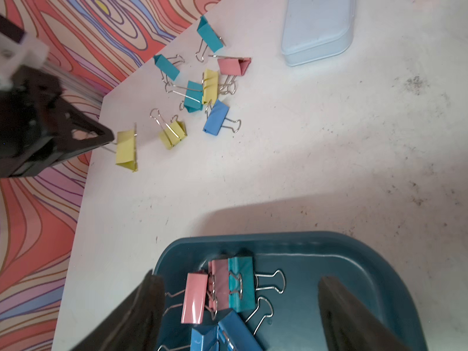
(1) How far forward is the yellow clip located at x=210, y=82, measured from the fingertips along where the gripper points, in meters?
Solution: 0.318 meters
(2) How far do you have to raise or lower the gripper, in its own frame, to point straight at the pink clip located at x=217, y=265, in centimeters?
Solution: 11.2 centimeters down
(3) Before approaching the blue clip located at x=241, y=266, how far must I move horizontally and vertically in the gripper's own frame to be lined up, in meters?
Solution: 0.005 meters to the left, 0.102 meters down
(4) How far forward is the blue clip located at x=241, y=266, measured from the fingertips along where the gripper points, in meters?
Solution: 0.097 meters
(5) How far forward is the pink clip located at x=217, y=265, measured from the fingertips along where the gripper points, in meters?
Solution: 0.107 meters
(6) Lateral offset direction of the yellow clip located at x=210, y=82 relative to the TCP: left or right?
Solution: Left
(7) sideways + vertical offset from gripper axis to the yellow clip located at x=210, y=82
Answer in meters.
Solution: 0.064 meters to the left, 0.070 meters up
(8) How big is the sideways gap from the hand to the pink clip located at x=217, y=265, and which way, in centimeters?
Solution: 3.4 centimeters to the left
